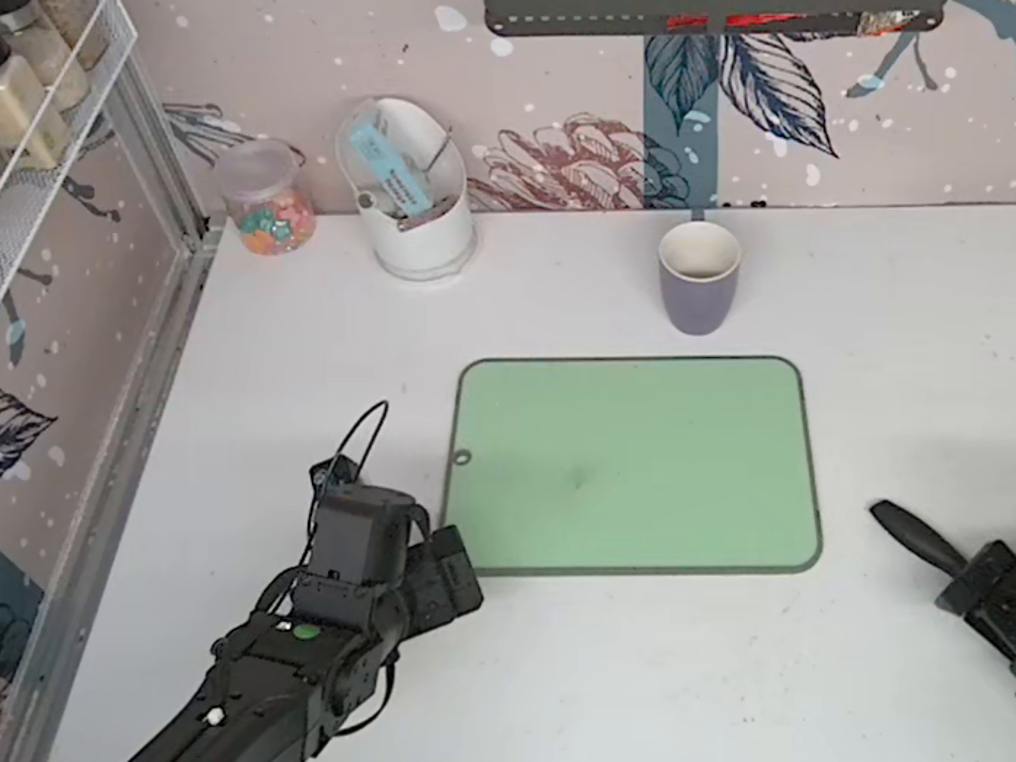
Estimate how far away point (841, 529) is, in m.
0.96
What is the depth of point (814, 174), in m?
1.24
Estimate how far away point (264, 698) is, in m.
0.57
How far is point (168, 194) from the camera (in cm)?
121.0
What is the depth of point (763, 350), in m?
1.11
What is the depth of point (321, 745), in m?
0.62
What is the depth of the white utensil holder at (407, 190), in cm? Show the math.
Real span: about 19.7 cm
Edges: (396, 98), (418, 281)
Span in the image = sqrt((418 - 396)^2 + (281 - 98)^2) = 184 px
Focal length: about 1060 px
Distance = focal length * real span / span in the image = 1060 * 19.7 / 184 = 113.5 cm
